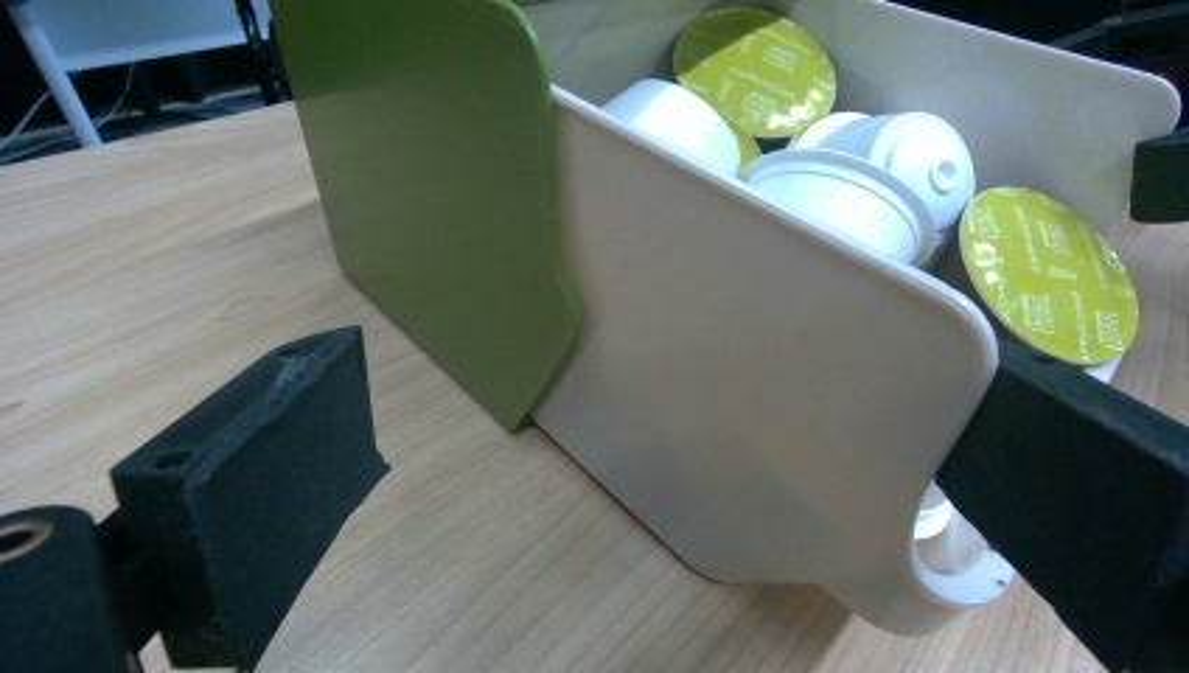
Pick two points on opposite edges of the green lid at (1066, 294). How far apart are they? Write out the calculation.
Actual size ≈ 5.1 cm
Edge pixels: (973, 201), (1123, 352)
Size in the image = √((1123 - 973)² + (352 - 201)²) = 213 px
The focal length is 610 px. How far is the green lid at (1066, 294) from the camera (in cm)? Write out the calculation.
Depth = focal length · actual size / size in the image = 610 · 5.1 / 213 = 14.6 cm
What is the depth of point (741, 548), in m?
0.137
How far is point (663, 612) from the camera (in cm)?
15.9
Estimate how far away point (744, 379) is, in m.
0.099
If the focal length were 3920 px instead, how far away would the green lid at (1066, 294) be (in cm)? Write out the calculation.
Depth = focal length · actual size / size in the image = 3920 · 5.1 / 213 = 93.9 cm
